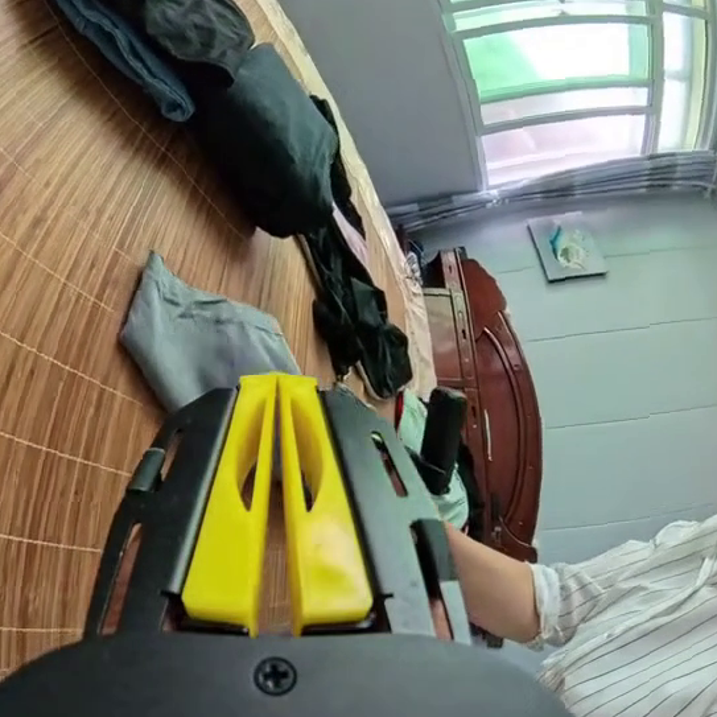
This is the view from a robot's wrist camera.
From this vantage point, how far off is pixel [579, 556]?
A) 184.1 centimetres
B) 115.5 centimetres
A
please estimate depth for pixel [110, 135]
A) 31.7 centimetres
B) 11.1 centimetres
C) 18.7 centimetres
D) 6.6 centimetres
A
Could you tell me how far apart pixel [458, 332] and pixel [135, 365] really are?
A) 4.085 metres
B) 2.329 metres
B
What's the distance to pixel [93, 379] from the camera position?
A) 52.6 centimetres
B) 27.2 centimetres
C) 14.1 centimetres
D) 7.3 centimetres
B
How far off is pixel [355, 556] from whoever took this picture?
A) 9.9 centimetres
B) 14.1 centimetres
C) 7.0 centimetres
C
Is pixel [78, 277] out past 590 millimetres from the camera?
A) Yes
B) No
B
